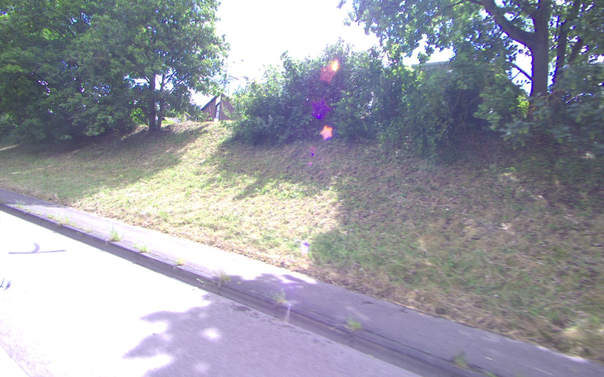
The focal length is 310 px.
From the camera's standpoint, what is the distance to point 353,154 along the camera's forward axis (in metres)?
11.2

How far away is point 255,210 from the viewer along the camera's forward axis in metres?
8.06

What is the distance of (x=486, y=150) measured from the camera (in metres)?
9.41

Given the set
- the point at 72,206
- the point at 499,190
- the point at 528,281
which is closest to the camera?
the point at 528,281

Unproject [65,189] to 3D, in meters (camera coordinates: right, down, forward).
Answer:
(-9.06, -0.27, 11.84)

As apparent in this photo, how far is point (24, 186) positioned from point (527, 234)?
683 inches

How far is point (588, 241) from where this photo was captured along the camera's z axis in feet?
17.6

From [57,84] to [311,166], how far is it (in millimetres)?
18078

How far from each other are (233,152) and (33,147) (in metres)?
18.9

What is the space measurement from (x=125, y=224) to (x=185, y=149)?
27.9ft

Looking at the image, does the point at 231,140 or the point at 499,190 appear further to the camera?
the point at 231,140

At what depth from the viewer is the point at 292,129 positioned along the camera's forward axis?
1364 centimetres

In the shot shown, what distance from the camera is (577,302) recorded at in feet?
13.5

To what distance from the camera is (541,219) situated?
6.07m

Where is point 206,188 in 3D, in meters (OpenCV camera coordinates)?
(-3.22, -0.27, 10.33)

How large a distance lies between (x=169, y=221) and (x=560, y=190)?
9.32 m

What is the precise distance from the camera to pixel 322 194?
28.5 feet

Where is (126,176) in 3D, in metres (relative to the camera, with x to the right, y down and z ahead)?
(-7.58, -0.86, 13.33)

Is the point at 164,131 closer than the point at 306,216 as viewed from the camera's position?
No

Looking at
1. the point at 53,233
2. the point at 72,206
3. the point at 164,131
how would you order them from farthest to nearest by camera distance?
1. the point at 164,131
2. the point at 72,206
3. the point at 53,233

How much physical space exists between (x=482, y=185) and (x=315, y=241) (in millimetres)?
4483

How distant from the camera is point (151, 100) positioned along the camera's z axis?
1709cm

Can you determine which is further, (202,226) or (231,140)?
(231,140)
